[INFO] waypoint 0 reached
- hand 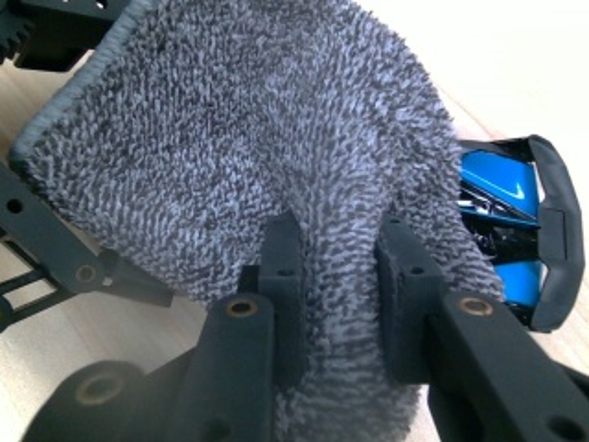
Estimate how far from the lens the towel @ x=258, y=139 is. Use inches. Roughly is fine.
4
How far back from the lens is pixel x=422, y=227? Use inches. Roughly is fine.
4
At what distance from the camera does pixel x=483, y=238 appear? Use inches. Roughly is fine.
5
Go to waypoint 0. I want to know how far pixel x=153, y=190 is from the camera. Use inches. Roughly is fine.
4
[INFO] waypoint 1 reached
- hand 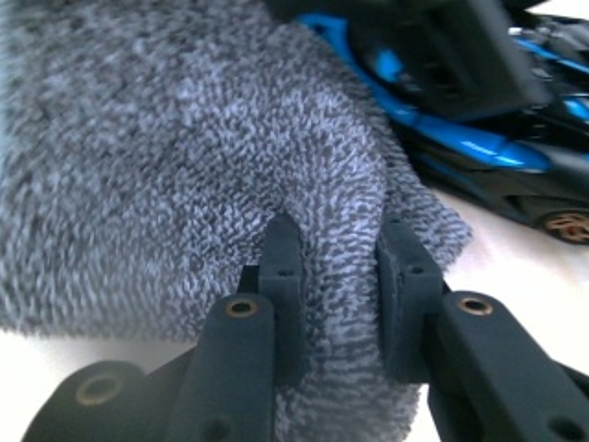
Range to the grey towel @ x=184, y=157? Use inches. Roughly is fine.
4
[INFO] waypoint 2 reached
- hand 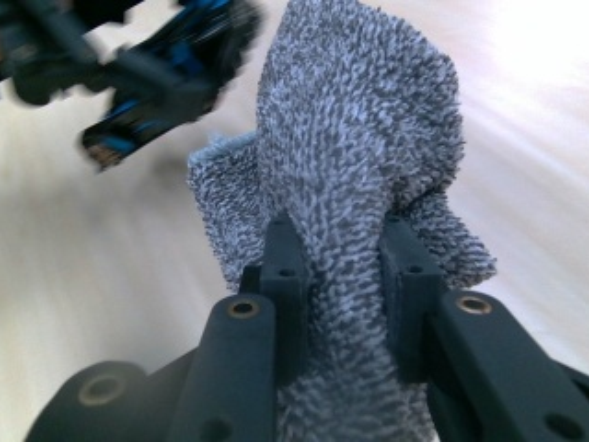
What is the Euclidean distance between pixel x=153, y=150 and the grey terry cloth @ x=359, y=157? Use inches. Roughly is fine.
10
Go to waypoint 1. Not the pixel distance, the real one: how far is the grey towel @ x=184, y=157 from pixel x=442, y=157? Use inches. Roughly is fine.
3
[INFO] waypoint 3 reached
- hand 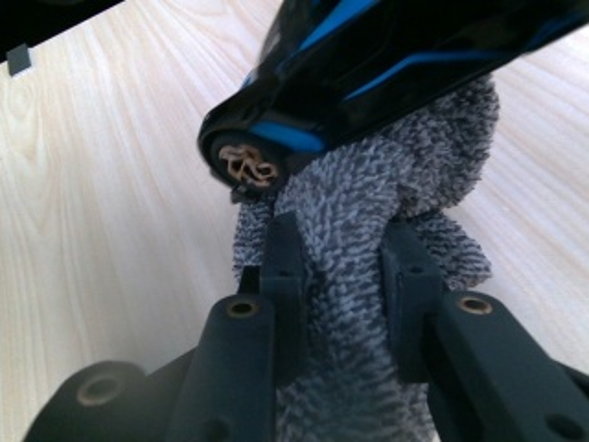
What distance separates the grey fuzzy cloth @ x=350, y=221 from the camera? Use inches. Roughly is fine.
3
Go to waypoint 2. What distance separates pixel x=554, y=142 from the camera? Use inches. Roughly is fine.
9
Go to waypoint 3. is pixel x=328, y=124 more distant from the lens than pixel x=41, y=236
nope
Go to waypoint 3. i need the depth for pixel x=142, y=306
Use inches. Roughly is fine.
8
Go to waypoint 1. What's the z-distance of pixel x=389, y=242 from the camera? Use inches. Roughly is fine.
3
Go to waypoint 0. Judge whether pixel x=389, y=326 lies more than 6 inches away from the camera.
nope
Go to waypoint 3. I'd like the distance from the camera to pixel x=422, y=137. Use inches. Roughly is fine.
4
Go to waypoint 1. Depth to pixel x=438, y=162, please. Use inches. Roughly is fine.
4
